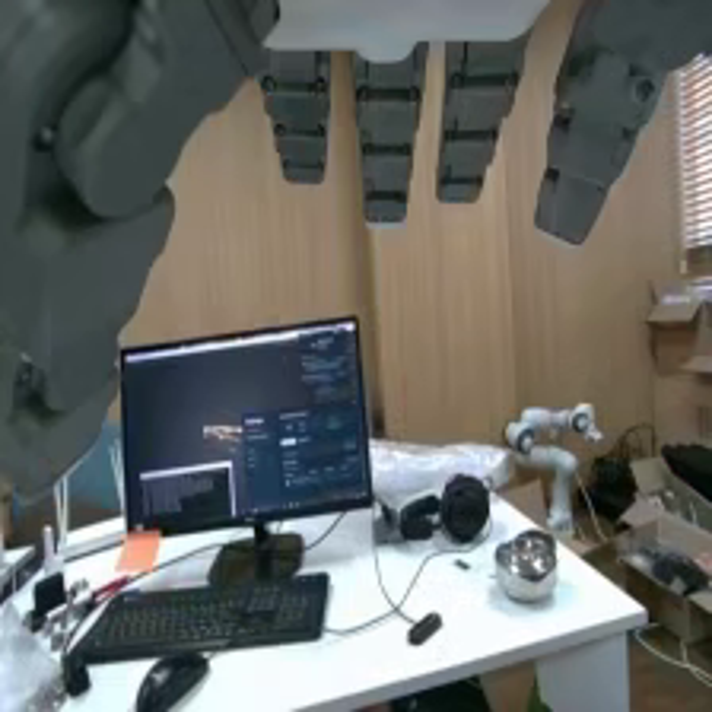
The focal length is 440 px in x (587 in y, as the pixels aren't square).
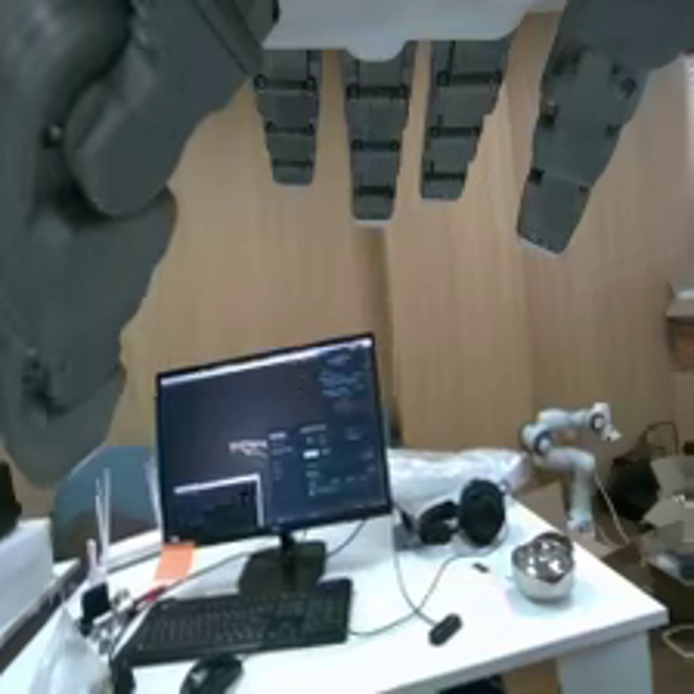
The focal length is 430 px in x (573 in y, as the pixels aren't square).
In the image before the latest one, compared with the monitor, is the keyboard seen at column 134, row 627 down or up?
down
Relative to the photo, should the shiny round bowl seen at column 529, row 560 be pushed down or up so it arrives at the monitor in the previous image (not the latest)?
up
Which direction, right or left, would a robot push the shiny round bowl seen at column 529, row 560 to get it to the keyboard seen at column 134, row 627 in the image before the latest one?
left
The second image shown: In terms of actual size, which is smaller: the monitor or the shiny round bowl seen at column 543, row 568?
the shiny round bowl
